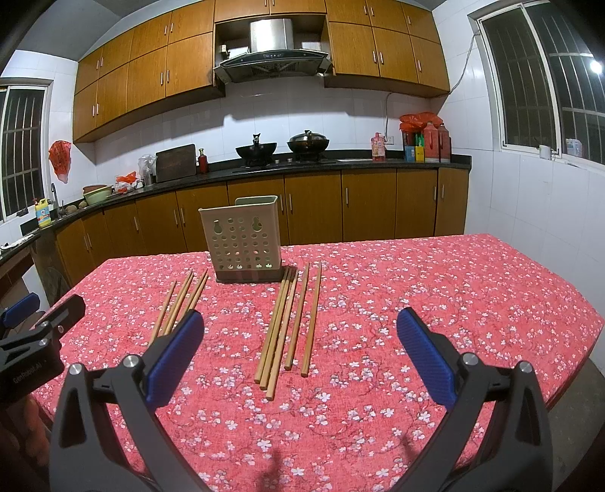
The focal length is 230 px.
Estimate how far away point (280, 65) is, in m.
1.374
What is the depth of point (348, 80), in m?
1.505
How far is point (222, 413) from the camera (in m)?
0.175
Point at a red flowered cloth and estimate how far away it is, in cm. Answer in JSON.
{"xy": [349, 426], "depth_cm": 16.0}
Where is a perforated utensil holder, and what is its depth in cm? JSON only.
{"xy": [242, 233], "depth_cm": 37.9}
